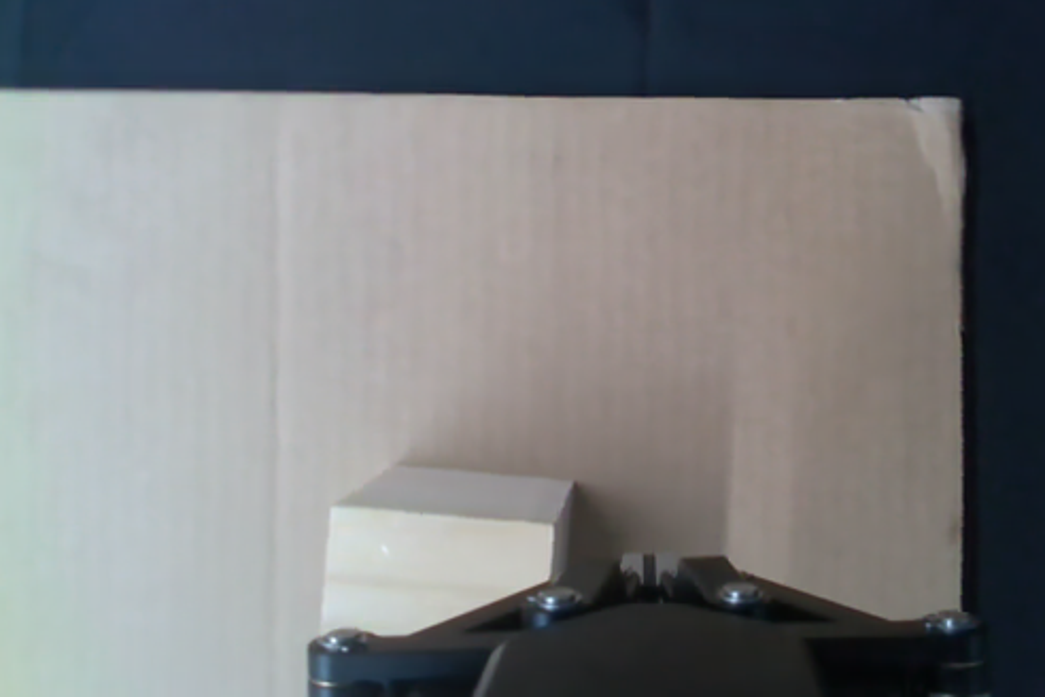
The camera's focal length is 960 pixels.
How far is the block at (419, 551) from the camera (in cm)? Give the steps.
Actual size ≈ 6.0 cm
Opposite edges: (328, 546), (553, 560)
Size in the image = √((553 − 328)² + (560 − 546)²) = 225 px
Depth = focal length × actual size / size in the image = 960 × 6.0 / 225 = 25.6 cm
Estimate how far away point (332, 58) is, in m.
0.321
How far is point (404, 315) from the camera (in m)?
0.318
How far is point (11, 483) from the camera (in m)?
0.317
